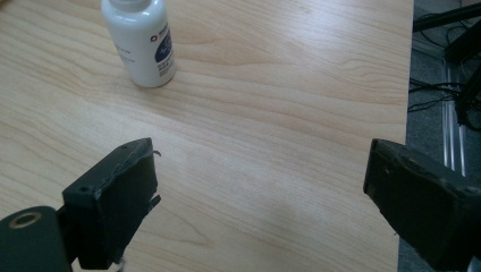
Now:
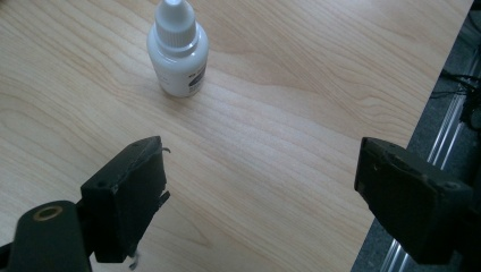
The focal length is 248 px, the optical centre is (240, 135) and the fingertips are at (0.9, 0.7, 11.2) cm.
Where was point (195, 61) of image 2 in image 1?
[155, 16]
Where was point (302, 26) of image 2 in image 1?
[264, 13]
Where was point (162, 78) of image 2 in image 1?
[125, 53]
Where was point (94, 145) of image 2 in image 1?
[61, 148]
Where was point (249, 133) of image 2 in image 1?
[232, 111]
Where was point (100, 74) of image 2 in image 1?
[66, 79]
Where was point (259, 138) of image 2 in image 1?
[245, 115]
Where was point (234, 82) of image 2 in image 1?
[207, 67]
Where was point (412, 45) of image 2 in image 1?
[374, 14]
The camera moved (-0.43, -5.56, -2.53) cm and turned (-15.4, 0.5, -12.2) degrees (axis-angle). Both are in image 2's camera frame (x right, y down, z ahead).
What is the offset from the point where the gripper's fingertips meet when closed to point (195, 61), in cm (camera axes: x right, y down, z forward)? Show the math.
In image 1: (155, 16)
Lens distortion: small
Corrected for the turn = (155, 16) rotated by (15.4, -0.5, 12.2) degrees = (176, -102)
Parallax in y = -102 - 61 = -163 px
Pixels from centre = -102 - 135 = -237 px
Depth = (focal length · move down - pixels from centre · move ahead) / parallax = (248 · (-5.56) - (-237) · (-2.53)) / (-163) = (-1378.88 - 599.61) / (-163) = -1978.49 / (-163) = 12.1 cm
Right of the camera = (x - centre x) · depth / focal length = (195 - 240) · 12.1 / 248 = -2.2 cm
Down from the camera = (y - centre y) · depth / focal length = (61 - 135) · 12.1 / 248 = -3.6 cm
From the fingertips = (right, down, depth) - fingertips = (-2.2, -3.6, 12.1) - (0.9, 0.7, 11.2) = (-3.1, -4.3, 0.9) cm
Between the fingers? no
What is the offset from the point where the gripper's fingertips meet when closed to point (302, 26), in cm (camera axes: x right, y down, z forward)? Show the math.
In image 1: (264, 13)
Lens distortion: small
Corrected for the turn = (264, 13) rotated by (15.4, -0.5, 12.2) degrees = (304, -74)
Parallax in y = -74 - 26 = -100 px
Pixels from centre = -74 - 135 = -209 px
Depth = (focal length · move down - pixels from centre · move ahead) / parallax = (248 · (-5.56) - (-209) · (-2.53)) / (-100) = (-1378.88 - 528.77) / (-100) = -1907.65 / (-100) = 19.1 cm
Right of the camera = (x - centre x) · depth / focal length = (302 - 240) · 19.1 / 248 = 4.8 cm
Down from the camera = (y - centre y) · depth / focal length = (26 - 135) · 19.1 / 248 = -8.4 cm
From the fingertips = (right, down, depth) - fingertips = (4.8, -8.4, 19.1) - (0.9, 0.7, 11.2) = (3.9, -9.1, 7.9) cm
Between the fingers? no
